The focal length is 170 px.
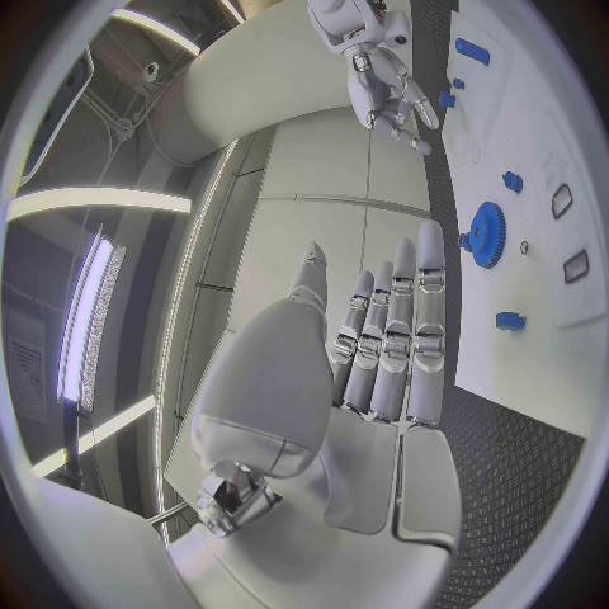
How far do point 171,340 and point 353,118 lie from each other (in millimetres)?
2368

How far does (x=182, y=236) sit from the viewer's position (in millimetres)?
1449

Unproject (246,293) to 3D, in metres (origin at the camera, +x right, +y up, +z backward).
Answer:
(-0.433, 0.078, -1.180)

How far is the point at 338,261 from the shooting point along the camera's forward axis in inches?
39.71

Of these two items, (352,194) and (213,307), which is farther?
(213,307)

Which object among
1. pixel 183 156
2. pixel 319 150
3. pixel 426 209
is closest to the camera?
pixel 426 209

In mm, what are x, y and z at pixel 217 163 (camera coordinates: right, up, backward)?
(-969, 1247, -1454)

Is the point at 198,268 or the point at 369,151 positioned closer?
the point at 369,151

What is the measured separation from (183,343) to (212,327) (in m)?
0.42

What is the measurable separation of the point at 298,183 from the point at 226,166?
1142 millimetres

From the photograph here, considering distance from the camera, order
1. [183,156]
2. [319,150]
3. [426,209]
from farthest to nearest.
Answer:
[183,156]
[319,150]
[426,209]

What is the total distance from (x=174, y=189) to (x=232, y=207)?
86.4 centimetres

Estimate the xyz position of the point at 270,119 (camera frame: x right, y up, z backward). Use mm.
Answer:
(-327, 1340, -1163)

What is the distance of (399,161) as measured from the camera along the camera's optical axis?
3.046ft

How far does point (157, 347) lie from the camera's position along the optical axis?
1378 millimetres

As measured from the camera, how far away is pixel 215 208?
1638mm

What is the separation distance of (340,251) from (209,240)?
1502mm

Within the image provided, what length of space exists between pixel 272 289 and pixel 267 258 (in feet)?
0.63

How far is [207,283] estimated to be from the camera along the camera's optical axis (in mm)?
1698

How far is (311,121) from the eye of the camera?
117.5 centimetres

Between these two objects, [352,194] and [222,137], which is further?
[222,137]

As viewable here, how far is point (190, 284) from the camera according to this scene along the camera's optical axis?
1.58 metres

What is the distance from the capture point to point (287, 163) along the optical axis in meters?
1.19
